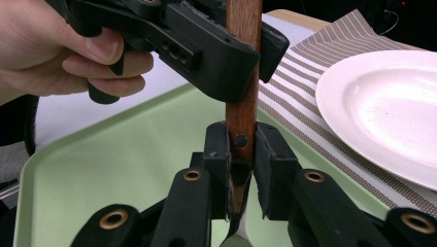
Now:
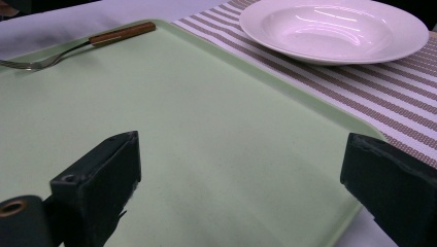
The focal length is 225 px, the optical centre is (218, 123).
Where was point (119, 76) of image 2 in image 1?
[179, 162]
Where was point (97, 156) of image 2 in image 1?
on the gripper
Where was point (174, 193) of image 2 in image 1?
out of view
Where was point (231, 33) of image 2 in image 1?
[300, 99]
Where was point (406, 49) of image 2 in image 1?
out of view
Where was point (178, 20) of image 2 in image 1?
hidden
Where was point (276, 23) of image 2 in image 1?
[359, 92]
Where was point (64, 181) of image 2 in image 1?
on the gripper
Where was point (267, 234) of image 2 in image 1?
out of view
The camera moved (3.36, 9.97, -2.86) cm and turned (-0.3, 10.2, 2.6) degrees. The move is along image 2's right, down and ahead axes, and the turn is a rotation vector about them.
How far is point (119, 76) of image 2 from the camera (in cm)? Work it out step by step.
Same point in image 1: (179, 162)
Lens distortion: small
Corrected for the turn = (179, 162) rotated by (0.3, -10.2, -2.6) degrees = (138, 165)
Disparity in y = 165 - 76 = 89 px
Pixels from centre = 165 - 123 = 42 px
Depth = (focal length × move down - pixels from centre × move ahead) / disparity = (225 × 9.97 - 42 × (-2.86)) / 89 = (2243.25 - (-120.12)) / 89 = 2363.37 / 89 = 26.6 cm
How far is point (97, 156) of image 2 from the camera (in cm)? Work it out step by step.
Same point in image 1: it moves with the camera, so can't triangulate
Depth ≈ 6.6 cm
